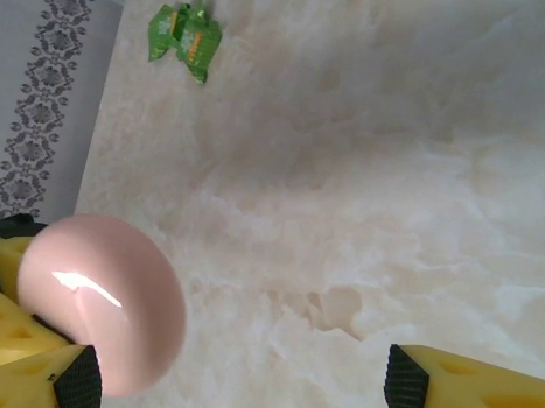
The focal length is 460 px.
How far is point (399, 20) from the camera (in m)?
0.268
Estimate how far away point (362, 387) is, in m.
0.233
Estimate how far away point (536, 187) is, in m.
0.189
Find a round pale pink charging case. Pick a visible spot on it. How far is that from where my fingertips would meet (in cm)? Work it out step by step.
Where the fingertips would meet: at (244, 368), depth ~ 9.3 cm
Round pale pink charging case: at (97, 280), depth ~ 10.6 cm
Forward = object depth - fingertip depth = 10.6 - 9.3 = 1.3 cm
Right of the fingertips ~ -3.4 cm
Down from the fingertips ~ -1.6 cm
Total distance = sqrt(forward**2 + right**2 + down**2) = sqrt(1.3**2 + (-3.4)**2 + (-1.6)**2) = 4.0 cm
